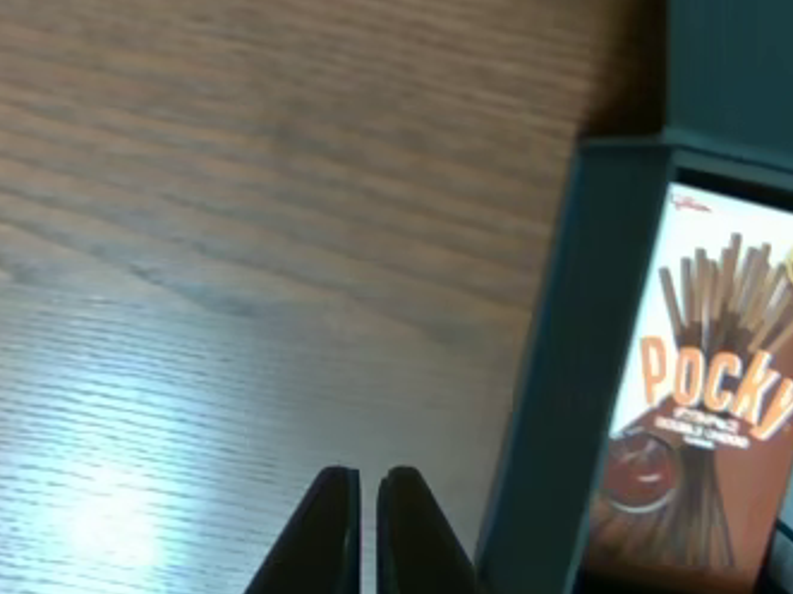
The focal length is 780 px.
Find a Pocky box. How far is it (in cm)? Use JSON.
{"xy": [751, 274], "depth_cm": 27.9}
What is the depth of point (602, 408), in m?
0.232
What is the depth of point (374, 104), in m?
0.293
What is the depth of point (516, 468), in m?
0.299
